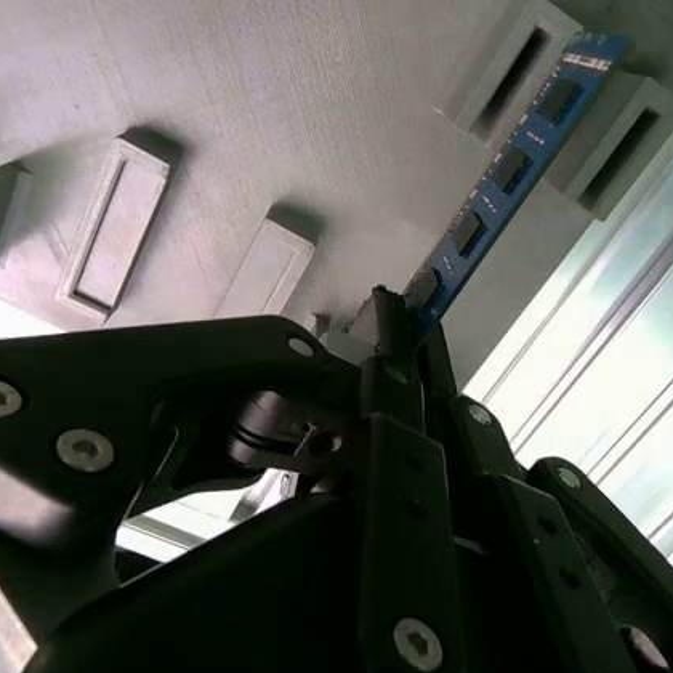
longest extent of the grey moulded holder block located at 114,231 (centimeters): 5.9
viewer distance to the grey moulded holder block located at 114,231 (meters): 0.190
